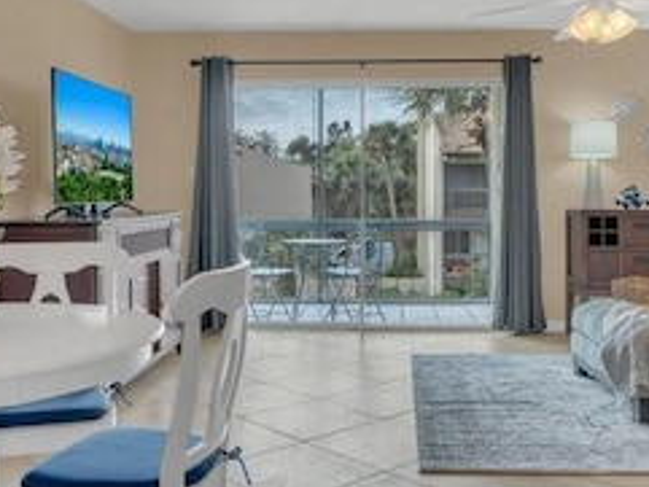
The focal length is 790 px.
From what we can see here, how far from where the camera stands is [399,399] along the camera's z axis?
416 centimetres

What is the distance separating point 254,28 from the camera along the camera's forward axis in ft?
19.9

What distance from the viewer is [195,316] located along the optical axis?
163 cm

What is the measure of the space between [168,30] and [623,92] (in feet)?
11.9

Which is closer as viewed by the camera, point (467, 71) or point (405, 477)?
point (405, 477)

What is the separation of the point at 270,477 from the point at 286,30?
4.01 m

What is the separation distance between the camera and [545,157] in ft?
20.1

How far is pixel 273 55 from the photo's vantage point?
623 cm

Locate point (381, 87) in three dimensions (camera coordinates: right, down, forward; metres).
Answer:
(0.47, -1.28, 6.32)

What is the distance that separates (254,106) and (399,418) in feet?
11.2

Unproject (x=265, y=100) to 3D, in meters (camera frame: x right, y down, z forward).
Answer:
(-0.48, -1.19, 6.46)

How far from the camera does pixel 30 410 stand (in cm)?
223

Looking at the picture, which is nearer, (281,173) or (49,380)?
(49,380)

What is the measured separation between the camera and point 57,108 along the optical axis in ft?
14.9

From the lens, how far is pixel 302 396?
4263mm

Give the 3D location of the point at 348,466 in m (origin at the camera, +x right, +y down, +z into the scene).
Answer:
(0.10, 0.89, 3.20)

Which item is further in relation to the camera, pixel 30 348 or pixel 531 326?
pixel 531 326

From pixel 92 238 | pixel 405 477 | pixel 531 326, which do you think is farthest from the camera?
pixel 531 326

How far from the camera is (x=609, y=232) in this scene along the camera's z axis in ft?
18.7

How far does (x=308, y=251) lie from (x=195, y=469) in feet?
15.4

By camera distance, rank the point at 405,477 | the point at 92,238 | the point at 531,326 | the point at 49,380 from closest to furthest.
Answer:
the point at 49,380
the point at 405,477
the point at 92,238
the point at 531,326

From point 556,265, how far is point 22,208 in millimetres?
3905

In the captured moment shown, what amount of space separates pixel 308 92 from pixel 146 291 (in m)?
2.43
